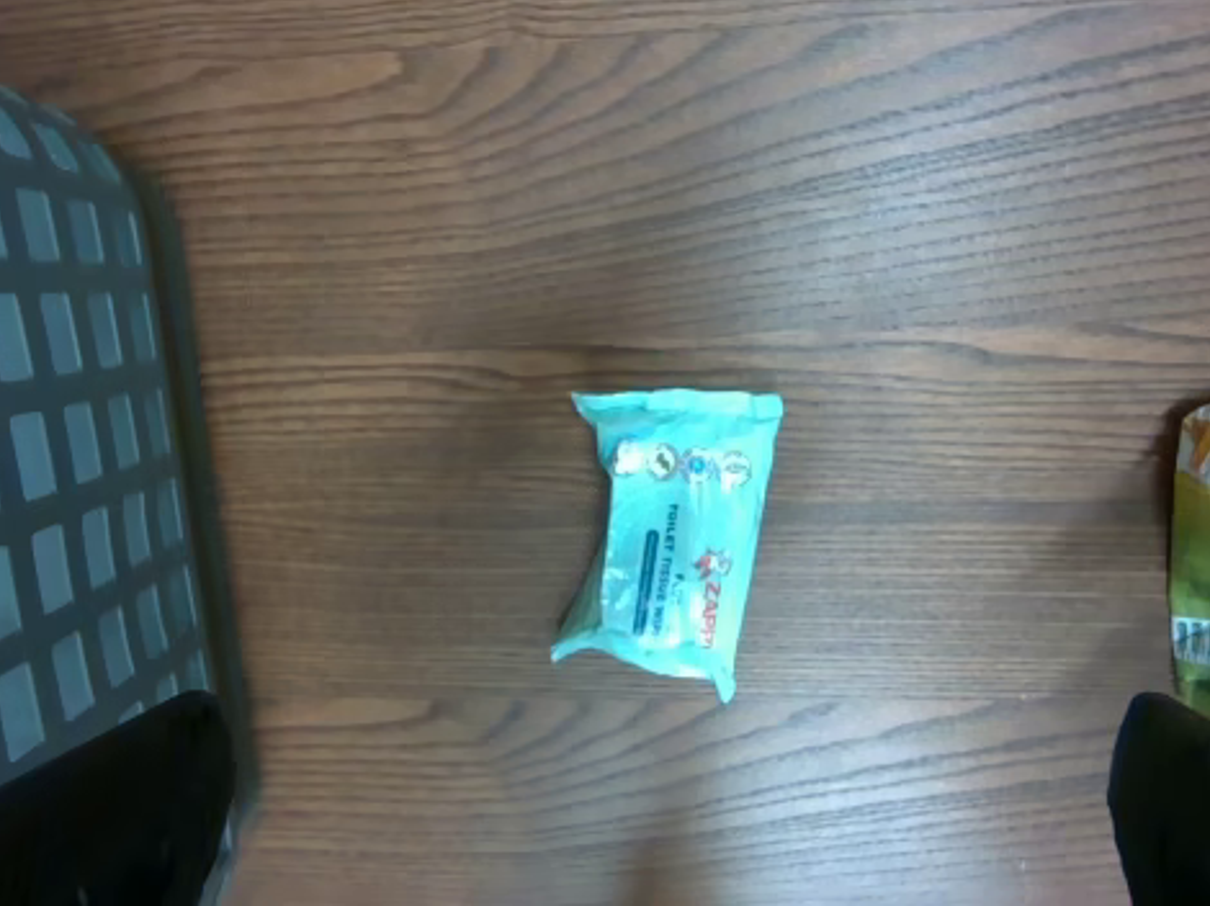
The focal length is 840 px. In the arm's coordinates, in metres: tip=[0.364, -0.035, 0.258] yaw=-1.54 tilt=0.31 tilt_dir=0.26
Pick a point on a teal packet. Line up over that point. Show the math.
Teal packet: pixel (686, 441)
Spot straight below the gripper: (701, 431)
Error right in the picture ≈ -0.006 m
Error up in the picture ≈ -0.004 m
Picture right, in the arm's axes = (cos(yaw), sin(yaw)) = (cos(-1.54), sin(-1.54)) = (0.031, -1.000)
Picture up, in the arm's axes = (-sin(yaw), cos(yaw)) = (1.000, 0.031)
Move = error right * picture right + error up * picture up = -0.006 * (0.031, -1.000) + (-0.004) * (1.000, 0.031) = (-0.004, 0.006) m
Goal = tip + move = (0.364, -0.035) + (-0.004, 0.006) = (0.360, -0.029) m
Length of the move = sqrt((-0.004)^2 + 0.006^2) = 0.007 m
Lined up to begin with (within 0.02 m)? 0.007 < 0.02, so yes
